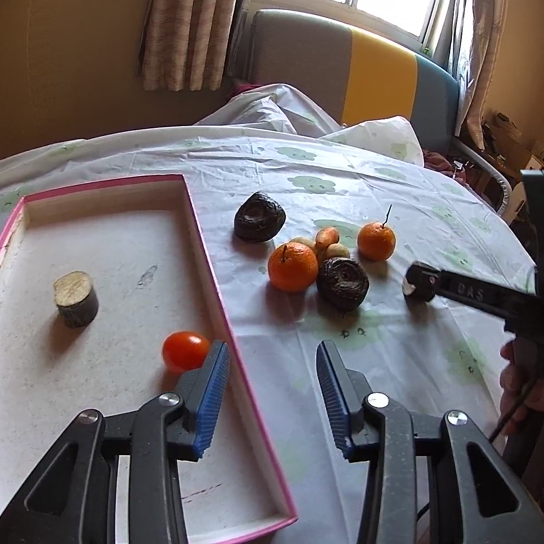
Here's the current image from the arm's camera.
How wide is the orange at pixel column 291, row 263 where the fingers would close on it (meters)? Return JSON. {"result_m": 0.038}
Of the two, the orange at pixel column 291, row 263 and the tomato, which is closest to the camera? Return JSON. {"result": "tomato"}
